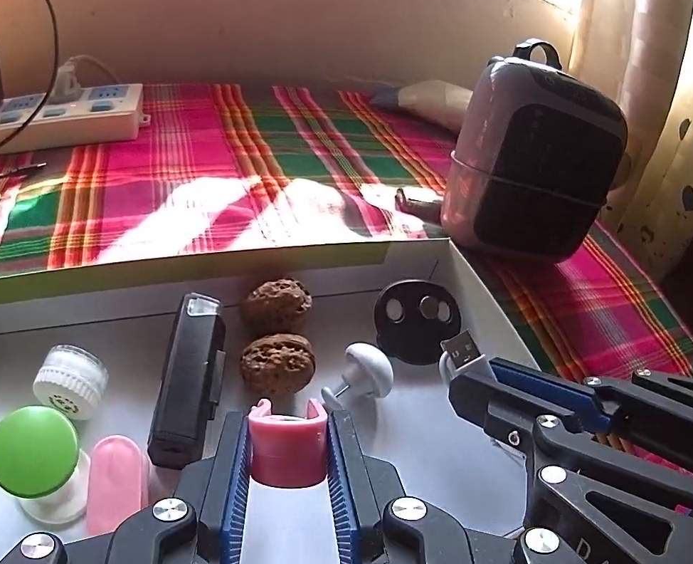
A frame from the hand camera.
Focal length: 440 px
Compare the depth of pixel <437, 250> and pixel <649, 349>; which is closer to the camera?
pixel <437, 250>

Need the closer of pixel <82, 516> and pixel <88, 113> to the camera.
pixel <82, 516>

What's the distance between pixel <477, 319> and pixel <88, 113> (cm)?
31.1

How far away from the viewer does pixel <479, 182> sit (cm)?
25.3

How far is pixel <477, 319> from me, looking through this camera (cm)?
21.4

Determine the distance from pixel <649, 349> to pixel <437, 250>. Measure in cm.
20.3

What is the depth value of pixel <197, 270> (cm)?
18.2

